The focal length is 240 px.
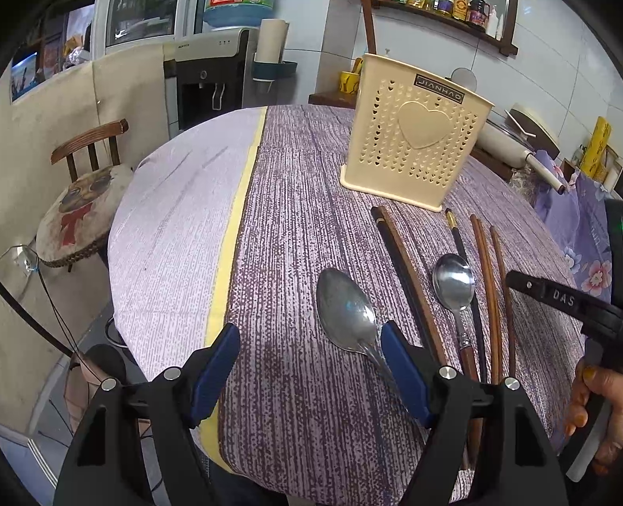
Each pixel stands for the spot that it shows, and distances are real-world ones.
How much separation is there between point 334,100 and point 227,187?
27.56 inches

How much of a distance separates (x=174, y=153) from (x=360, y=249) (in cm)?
28.3

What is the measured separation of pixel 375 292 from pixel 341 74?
1099 mm

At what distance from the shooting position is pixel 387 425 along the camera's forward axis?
10.4 cm

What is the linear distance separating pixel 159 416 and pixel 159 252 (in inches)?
5.87

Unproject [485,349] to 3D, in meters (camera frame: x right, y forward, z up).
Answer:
(0.137, 0.142, -0.074)

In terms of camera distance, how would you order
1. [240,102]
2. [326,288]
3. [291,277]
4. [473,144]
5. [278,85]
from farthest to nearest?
[278,85] > [240,102] > [473,144] > [291,277] > [326,288]

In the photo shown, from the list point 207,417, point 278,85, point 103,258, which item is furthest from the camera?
point 278,85

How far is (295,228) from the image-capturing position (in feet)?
0.673

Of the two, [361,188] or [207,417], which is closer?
[207,417]

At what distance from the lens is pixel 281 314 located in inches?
5.77

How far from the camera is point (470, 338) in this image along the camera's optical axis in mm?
149

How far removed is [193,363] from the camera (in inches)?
2.97

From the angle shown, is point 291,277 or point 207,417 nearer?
point 207,417

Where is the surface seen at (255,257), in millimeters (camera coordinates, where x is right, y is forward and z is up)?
(-42, 177, -3)

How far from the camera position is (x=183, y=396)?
6.1cm

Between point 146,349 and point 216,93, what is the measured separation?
0.852 m

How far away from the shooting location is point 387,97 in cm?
18.4

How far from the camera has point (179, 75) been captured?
2.019 ft

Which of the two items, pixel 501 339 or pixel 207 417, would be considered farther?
pixel 501 339

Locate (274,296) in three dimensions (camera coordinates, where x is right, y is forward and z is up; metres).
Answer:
(-0.025, 0.156, -0.028)

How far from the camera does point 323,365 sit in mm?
127

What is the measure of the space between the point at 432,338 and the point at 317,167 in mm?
236
